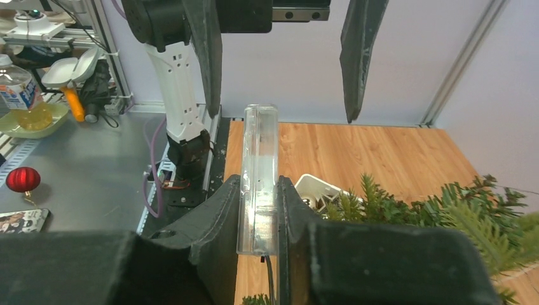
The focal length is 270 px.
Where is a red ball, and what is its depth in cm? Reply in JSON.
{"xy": [23, 180], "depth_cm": 58.1}
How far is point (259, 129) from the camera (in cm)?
13.8
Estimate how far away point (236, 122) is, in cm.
85.6
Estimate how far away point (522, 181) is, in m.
0.64
